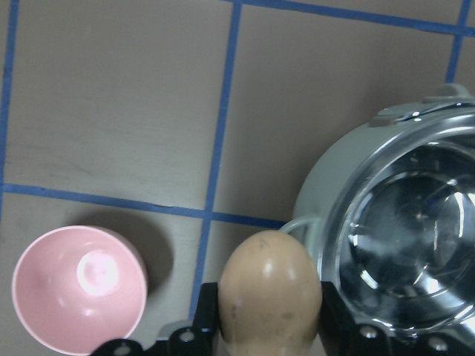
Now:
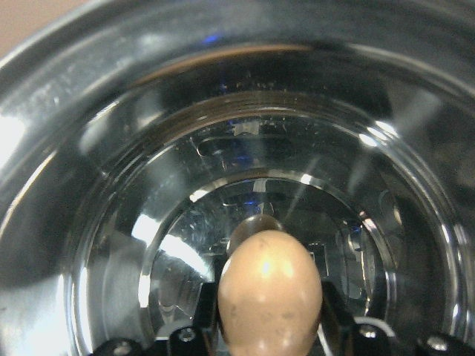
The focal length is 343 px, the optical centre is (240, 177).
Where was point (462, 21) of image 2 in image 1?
out of view
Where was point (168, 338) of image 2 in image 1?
on the gripper
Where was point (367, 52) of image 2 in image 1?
out of view
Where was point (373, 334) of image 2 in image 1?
on the gripper
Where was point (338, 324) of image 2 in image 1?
on the gripper
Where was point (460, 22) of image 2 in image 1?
out of view
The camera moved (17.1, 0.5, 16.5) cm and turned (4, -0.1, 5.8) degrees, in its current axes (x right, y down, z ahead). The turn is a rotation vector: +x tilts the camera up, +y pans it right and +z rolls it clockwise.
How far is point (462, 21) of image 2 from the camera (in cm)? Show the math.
In image 1: out of view, so can't triangulate
Depth ≈ 9.0 cm
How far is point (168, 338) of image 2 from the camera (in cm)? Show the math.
In image 1: it moves with the camera, so can't triangulate
Depth ≈ 11.1 cm
